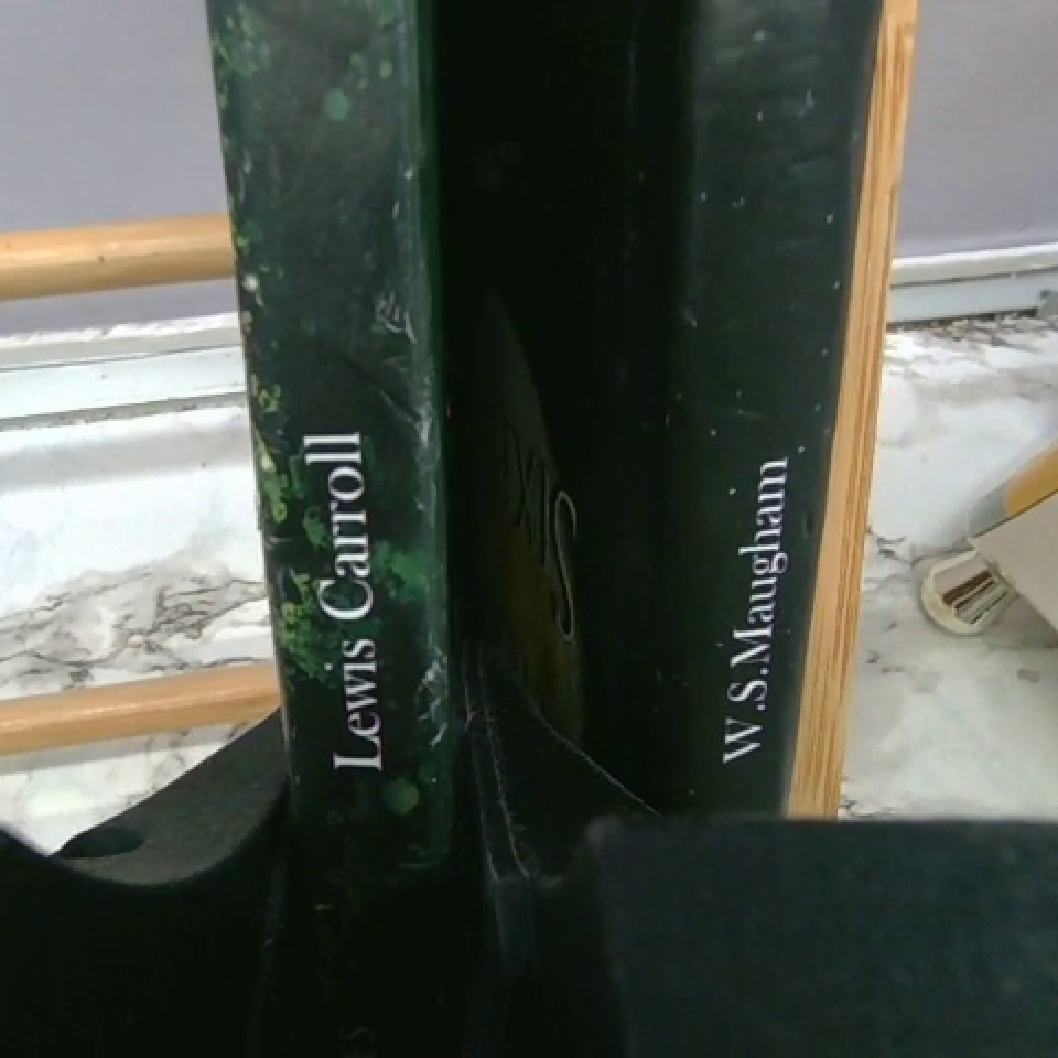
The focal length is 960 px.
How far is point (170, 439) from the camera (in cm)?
33.4
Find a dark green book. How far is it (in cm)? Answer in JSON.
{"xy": [322, 60], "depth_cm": 6.4}
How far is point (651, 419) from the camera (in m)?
0.095
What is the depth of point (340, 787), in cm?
8.5
